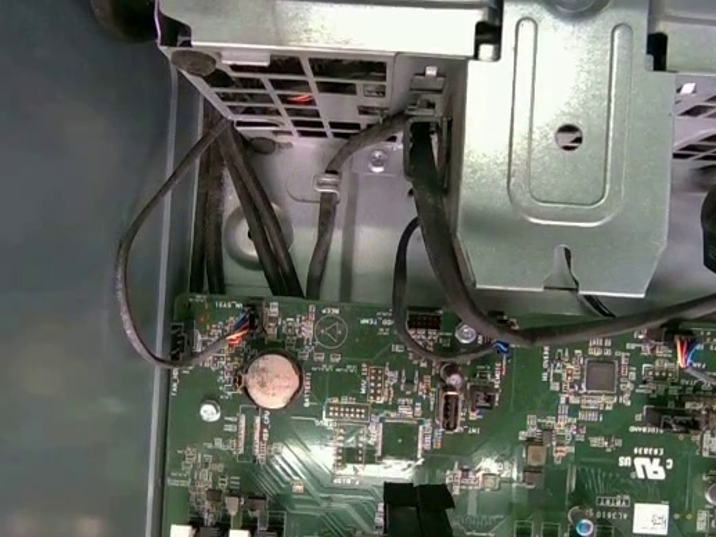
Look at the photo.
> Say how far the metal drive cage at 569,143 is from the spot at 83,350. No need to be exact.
14 cm
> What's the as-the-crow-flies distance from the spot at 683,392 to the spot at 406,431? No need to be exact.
11 cm
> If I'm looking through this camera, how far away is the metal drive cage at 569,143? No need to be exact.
12 cm
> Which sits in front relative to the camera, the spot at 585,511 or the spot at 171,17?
The spot at 171,17
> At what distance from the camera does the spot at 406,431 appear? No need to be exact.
21 cm
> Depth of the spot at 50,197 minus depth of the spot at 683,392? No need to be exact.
-7 cm
